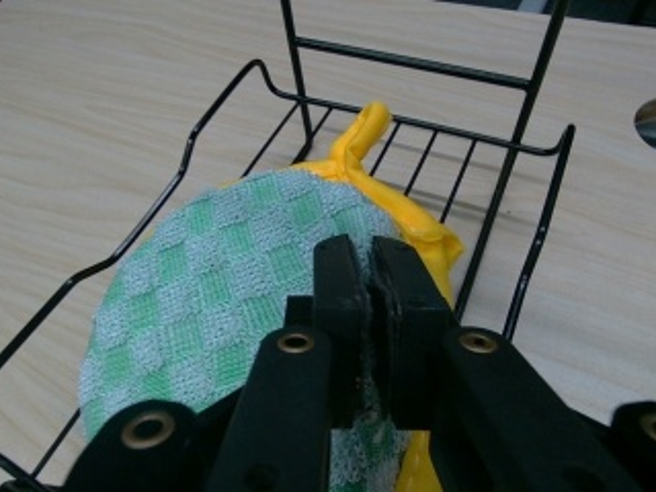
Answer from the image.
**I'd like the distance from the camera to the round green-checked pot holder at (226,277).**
around 0.128m

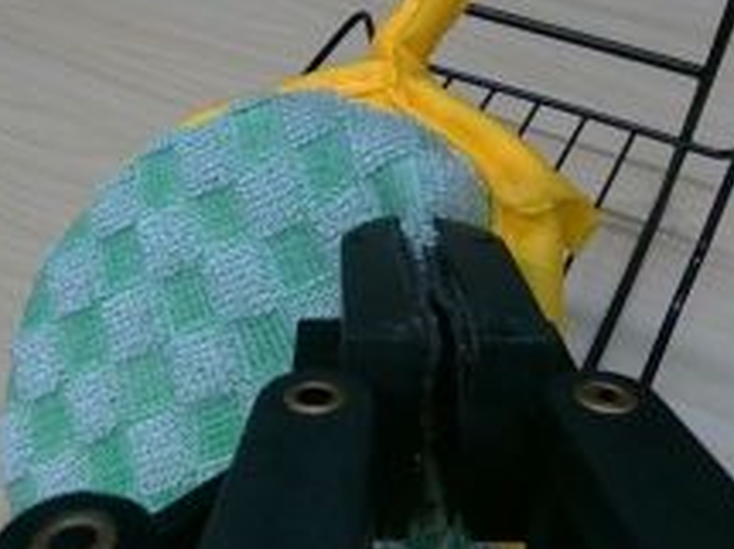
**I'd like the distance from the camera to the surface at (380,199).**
around 0.120m

